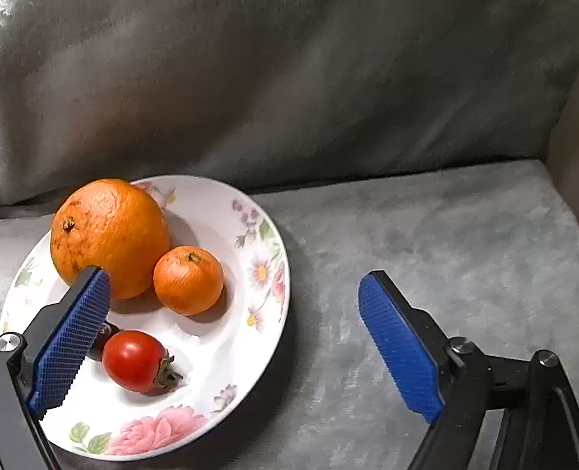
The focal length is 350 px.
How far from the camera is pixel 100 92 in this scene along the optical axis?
0.176 metres

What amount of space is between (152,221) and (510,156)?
0.249 m

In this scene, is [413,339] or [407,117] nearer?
[413,339]

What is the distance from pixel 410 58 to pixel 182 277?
171 mm

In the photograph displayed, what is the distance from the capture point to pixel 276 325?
14.8cm

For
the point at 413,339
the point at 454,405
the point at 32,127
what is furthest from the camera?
the point at 32,127

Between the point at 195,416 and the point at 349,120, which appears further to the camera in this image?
the point at 349,120

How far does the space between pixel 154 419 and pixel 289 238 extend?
13.2 centimetres

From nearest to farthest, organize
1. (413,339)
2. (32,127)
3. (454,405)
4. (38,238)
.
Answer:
(454,405) < (413,339) < (32,127) < (38,238)

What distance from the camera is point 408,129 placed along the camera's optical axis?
0.205 meters

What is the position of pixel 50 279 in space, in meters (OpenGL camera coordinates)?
(-0.157, -0.037, -0.190)

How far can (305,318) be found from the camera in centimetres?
18.1

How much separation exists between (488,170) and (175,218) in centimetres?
22.2

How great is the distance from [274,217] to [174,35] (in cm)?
13.1

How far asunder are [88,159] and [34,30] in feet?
0.344

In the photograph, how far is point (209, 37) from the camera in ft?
0.523

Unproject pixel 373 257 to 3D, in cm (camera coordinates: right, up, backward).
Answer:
(4.9, -1.4, -19.7)

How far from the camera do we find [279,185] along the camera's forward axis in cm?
24.8

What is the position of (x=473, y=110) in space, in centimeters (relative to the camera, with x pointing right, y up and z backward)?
(12.3, 7.4, -19.1)

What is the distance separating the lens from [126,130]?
20.1 cm

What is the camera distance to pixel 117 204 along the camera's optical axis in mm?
164

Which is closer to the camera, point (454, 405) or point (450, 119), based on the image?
point (454, 405)

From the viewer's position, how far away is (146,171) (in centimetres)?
23.5
